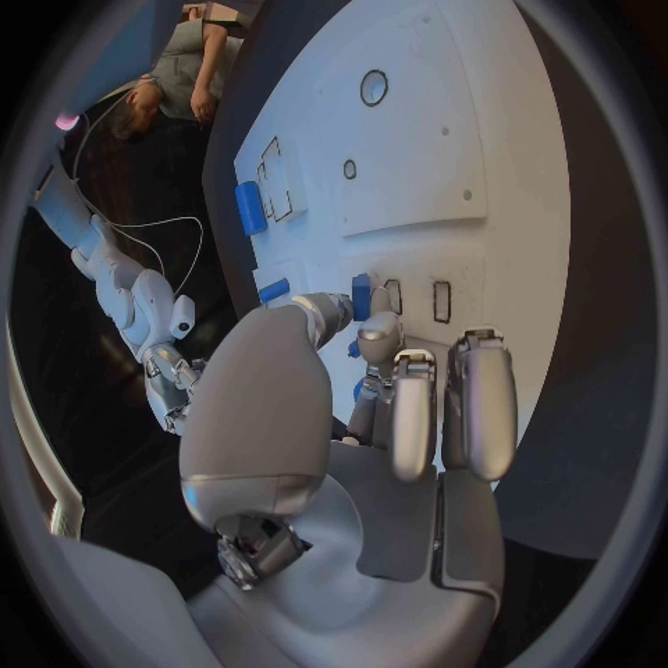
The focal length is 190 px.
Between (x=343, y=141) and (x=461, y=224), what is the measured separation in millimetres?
97

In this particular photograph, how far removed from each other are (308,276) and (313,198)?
71 millimetres

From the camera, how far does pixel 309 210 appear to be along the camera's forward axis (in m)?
0.172

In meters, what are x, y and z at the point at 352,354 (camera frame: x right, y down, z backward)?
(0.015, 0.016, -0.182)

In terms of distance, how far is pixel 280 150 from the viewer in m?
0.144

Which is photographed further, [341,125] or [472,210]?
[341,125]

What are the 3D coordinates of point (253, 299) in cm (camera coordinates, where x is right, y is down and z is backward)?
(-17.6, -5.7, -37.5)

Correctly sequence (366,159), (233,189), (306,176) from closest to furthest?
(366,159)
(306,176)
(233,189)

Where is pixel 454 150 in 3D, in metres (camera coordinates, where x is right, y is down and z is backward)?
(0.063, -0.079, -0.071)

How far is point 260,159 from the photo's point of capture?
194 millimetres

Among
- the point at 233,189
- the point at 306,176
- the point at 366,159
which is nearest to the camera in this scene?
the point at 366,159

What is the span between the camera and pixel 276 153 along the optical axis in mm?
148

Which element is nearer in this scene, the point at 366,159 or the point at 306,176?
the point at 366,159

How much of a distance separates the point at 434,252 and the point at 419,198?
28mm

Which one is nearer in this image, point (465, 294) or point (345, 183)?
point (465, 294)

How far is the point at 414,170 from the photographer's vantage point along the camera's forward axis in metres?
0.091

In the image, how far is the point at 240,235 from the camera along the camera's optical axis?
0.317m

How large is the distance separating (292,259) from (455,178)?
0.591 ft

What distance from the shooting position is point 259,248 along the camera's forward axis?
270 millimetres

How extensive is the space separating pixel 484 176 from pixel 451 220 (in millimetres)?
30

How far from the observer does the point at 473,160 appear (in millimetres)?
67

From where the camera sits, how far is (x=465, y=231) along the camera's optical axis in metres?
0.089

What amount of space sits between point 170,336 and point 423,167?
36.5cm
